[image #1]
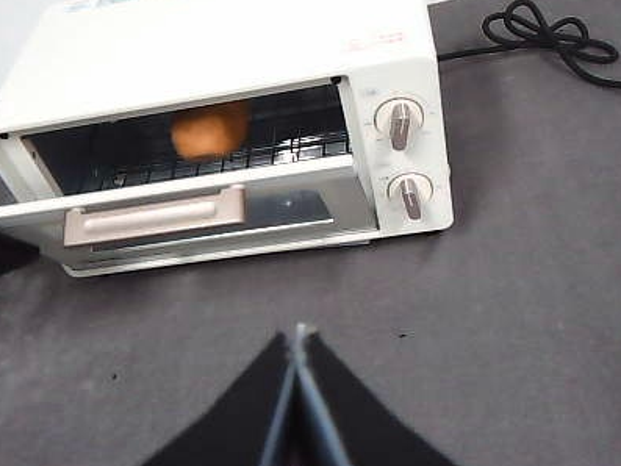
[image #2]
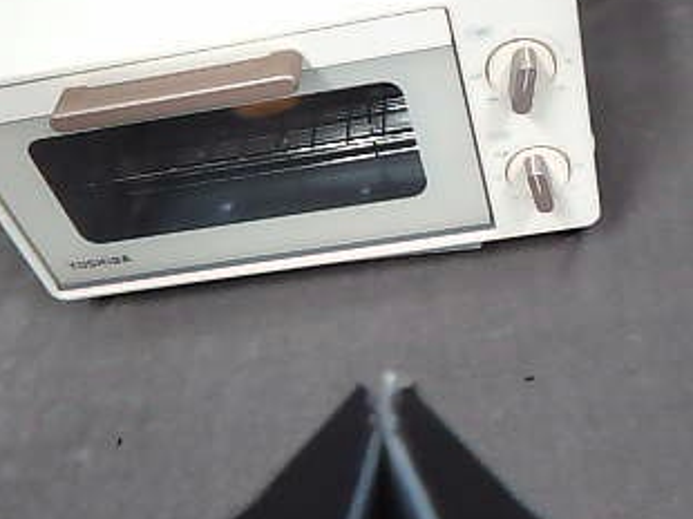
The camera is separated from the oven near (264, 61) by 51.7 cm.
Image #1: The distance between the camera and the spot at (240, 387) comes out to 10.6 cm.
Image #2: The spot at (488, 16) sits 49.9 cm from the camera.
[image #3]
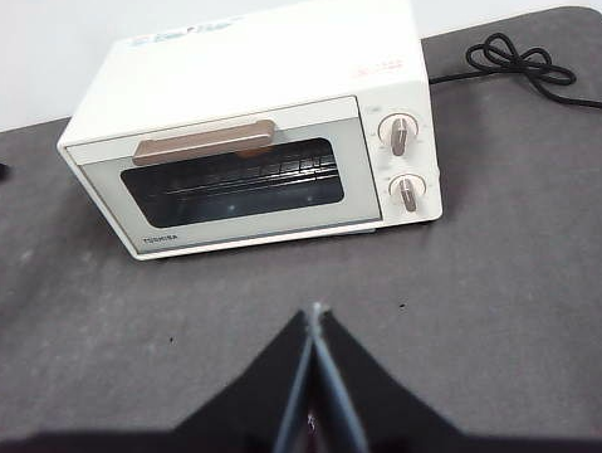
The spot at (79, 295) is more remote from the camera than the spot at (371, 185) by 11.3 cm.
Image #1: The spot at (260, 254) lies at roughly 67.3 cm from the camera.
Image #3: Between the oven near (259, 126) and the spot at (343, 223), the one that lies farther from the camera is the spot at (343, 223).
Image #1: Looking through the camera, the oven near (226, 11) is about 59.8 cm away.
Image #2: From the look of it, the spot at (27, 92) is 55.0 cm from the camera.
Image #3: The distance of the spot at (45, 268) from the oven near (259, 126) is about 39.2 cm.
